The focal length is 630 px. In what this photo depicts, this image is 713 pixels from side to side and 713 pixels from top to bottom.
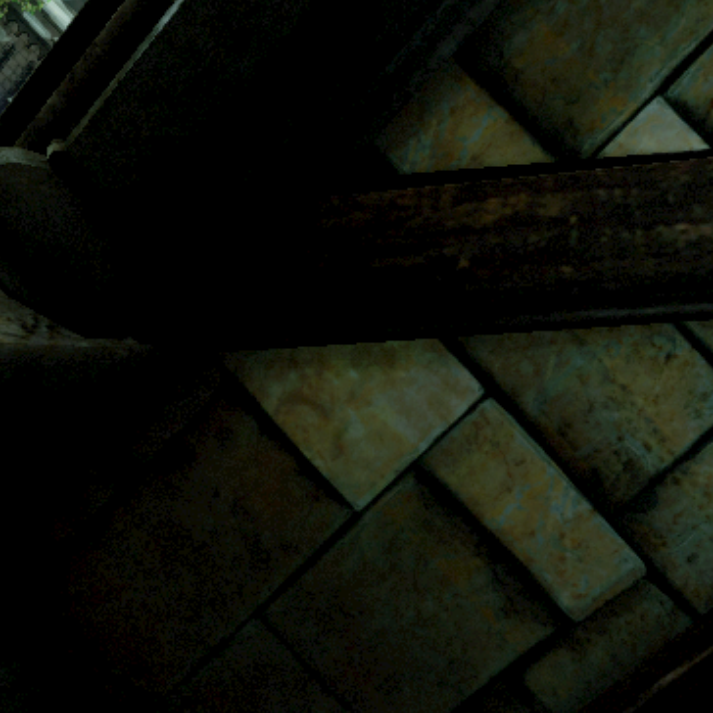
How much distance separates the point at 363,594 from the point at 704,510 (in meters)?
0.82

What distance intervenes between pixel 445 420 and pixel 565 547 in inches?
16.1

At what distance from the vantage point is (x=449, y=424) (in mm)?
1447

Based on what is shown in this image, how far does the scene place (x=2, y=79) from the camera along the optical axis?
23.9 meters

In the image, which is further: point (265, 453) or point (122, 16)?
point (265, 453)

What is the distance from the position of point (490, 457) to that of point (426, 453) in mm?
152

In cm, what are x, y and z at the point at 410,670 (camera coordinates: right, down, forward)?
(14, 79, 146)

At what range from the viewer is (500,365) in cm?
142

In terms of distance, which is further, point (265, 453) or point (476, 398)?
point (265, 453)

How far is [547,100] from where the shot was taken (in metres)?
1.37

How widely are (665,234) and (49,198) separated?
121cm

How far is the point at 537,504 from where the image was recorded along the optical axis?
1395 millimetres

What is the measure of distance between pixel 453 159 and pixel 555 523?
0.84 meters

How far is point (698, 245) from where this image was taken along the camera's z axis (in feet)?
4.27

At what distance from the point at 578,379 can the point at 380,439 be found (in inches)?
18.8

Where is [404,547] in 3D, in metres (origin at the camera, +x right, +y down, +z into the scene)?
(0.12, 0.47, 1.47)

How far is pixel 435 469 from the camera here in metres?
1.45

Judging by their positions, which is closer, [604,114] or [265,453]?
[604,114]

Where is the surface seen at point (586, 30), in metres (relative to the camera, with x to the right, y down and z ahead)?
(0.48, -0.65, 1.35)

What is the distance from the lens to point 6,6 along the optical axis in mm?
23553

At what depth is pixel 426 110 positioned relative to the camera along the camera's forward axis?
4.69 ft
